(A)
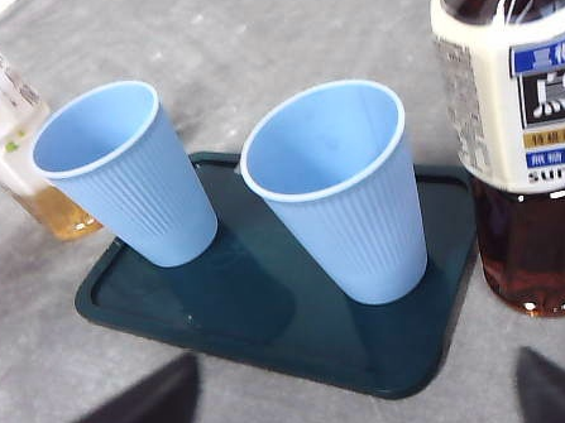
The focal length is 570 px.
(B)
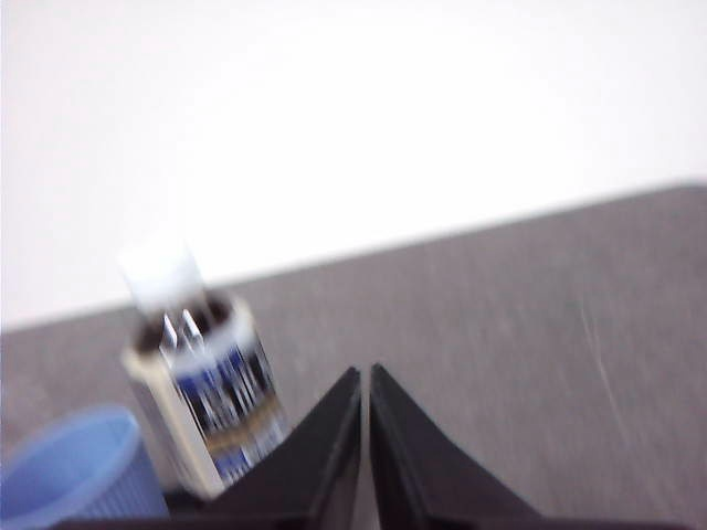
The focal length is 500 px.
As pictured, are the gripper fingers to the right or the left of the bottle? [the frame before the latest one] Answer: left
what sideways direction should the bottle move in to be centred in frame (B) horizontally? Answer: right
